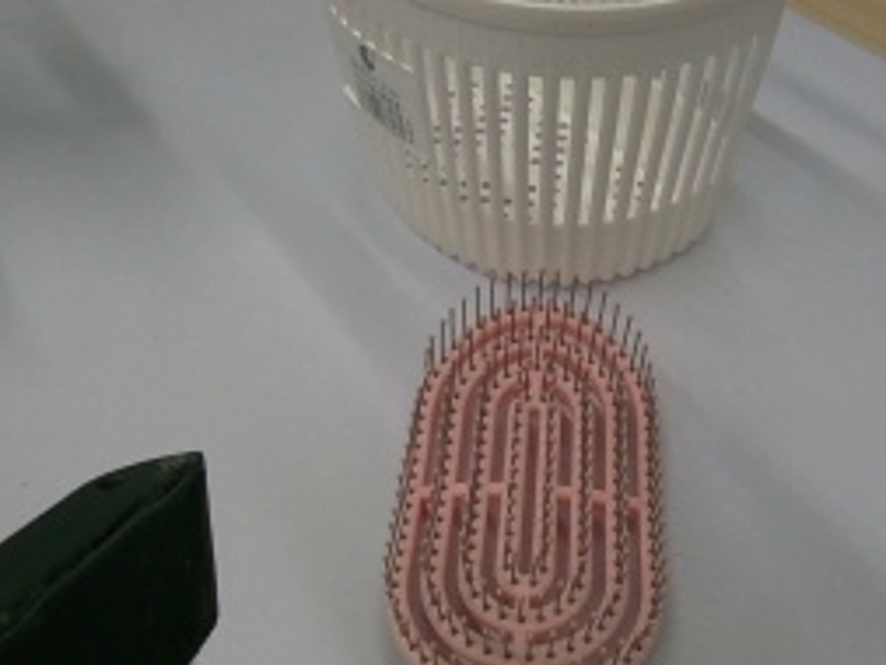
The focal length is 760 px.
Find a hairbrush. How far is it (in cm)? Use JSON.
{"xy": [530, 509], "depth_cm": 20.4}
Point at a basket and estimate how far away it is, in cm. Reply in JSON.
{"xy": [555, 141], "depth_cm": 21.2}
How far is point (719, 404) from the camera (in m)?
0.238
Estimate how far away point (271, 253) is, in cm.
27.9
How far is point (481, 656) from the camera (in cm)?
17.6
